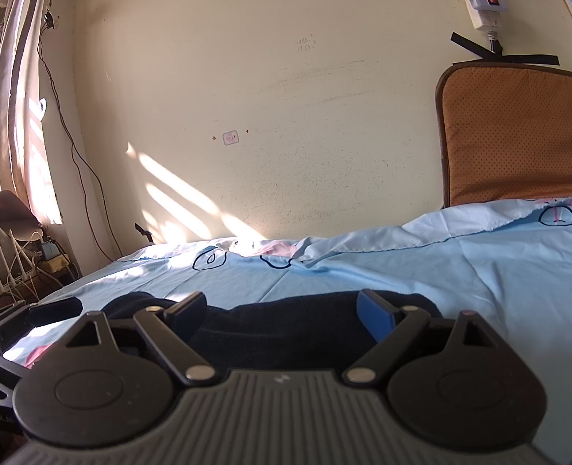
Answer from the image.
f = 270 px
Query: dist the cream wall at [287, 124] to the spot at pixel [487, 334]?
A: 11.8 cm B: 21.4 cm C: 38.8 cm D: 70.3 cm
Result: C
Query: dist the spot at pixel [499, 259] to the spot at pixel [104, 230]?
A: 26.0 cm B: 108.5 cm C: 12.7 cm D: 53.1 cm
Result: B
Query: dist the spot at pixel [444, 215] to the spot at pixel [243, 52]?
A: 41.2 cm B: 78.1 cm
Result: A
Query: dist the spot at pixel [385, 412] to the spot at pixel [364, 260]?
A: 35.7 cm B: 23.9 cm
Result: A
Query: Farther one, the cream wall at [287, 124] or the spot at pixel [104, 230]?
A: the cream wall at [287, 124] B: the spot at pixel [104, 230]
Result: B
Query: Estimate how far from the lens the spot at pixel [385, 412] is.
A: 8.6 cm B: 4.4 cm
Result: B
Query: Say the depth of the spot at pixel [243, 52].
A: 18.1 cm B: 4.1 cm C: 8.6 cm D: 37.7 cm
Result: D
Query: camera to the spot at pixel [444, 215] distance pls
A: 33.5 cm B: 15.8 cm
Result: A
